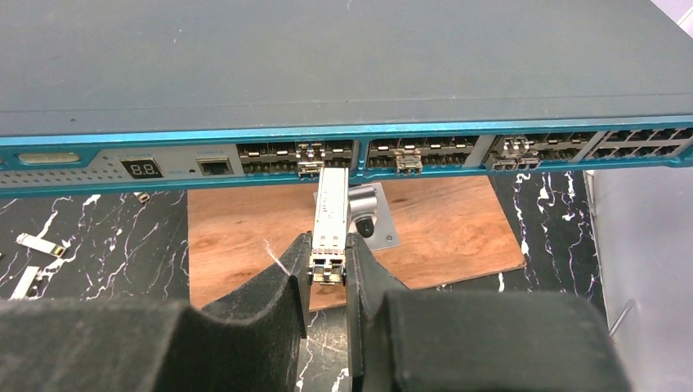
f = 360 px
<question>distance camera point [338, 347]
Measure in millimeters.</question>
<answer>422 mm</answer>
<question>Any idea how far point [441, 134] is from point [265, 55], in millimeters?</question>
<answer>105 mm</answer>
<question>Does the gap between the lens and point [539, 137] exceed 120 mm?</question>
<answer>Yes</answer>
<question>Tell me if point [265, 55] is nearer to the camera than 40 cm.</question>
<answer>Yes</answer>
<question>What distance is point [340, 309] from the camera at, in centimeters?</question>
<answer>44.3 cm</answer>
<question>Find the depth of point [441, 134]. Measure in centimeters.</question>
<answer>17.8 cm</answer>
